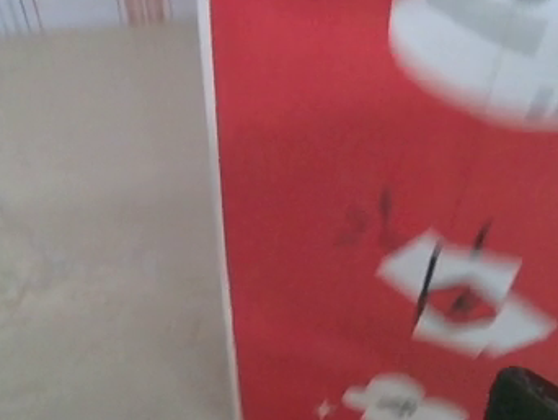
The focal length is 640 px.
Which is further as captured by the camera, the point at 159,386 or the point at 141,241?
the point at 141,241

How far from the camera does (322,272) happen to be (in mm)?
165

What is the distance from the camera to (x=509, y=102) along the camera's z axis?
0.113 meters

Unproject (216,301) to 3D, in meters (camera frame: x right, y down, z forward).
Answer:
(-0.031, 0.044, 0.308)

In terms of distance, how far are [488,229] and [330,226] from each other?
0.034 m

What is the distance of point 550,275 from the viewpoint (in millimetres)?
139

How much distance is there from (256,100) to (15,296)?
0.229 metres

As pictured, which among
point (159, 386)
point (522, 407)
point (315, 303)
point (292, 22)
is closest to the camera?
point (522, 407)

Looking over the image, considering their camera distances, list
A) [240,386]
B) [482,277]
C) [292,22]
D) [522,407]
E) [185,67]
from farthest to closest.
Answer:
1. [185,67]
2. [240,386]
3. [482,277]
4. [292,22]
5. [522,407]

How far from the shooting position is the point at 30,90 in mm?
433

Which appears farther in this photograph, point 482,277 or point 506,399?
point 482,277

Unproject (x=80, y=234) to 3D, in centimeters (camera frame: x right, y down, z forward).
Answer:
(-10.8, 1.3, 33.8)

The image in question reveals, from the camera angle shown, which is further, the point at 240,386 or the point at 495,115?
the point at 240,386

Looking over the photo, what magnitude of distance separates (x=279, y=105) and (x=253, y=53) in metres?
0.013

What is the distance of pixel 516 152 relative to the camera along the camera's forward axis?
0.395 ft

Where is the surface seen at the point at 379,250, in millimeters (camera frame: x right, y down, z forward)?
(23, 9, 152)

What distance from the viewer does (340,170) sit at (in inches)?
5.41

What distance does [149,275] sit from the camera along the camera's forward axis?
31.9 cm

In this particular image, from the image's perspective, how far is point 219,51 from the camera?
0.125 meters

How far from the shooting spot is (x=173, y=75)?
44.1cm

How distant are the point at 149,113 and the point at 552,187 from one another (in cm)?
32.3

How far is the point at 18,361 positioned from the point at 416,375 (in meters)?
0.188

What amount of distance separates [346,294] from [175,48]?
34.5 cm
